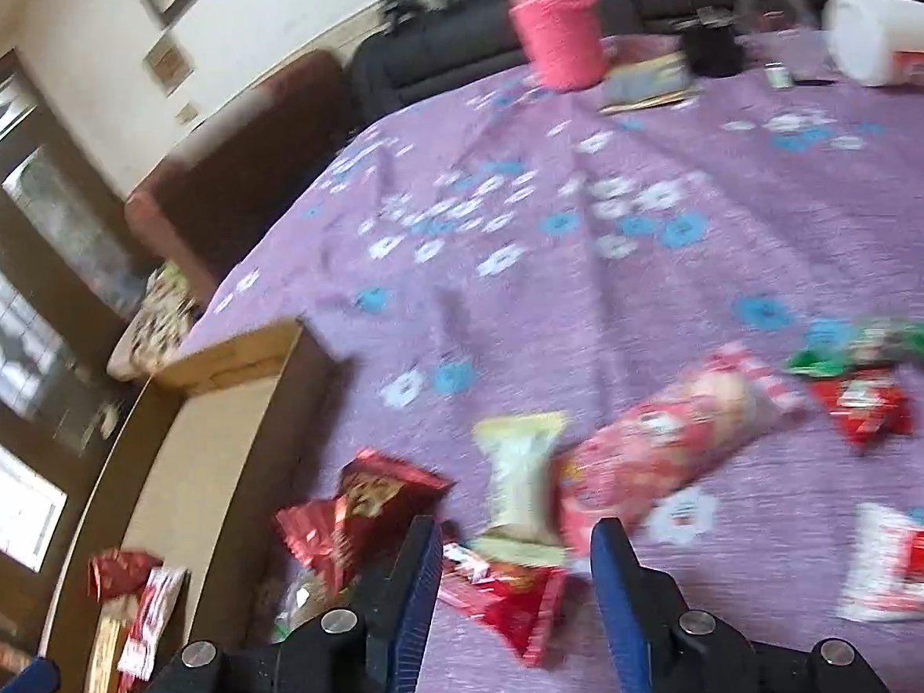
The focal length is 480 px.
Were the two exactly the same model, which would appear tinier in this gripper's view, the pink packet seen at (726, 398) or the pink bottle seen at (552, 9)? the pink bottle
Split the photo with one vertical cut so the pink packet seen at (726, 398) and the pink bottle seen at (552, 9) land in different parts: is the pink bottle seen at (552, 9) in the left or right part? left
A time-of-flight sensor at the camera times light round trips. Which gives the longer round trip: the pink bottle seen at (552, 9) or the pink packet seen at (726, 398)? the pink bottle
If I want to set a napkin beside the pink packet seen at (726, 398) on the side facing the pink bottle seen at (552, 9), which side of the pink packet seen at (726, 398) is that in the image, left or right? left
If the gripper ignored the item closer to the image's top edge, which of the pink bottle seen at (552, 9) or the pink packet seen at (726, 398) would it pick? the pink packet
